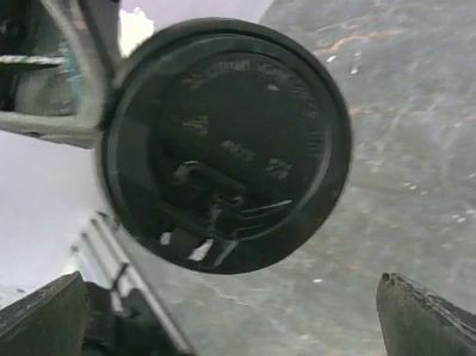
i need the depth for the lid
Measure in m. Number only.
0.171

Grasp planning: width of the lid? Measure in m. Number only.
0.080

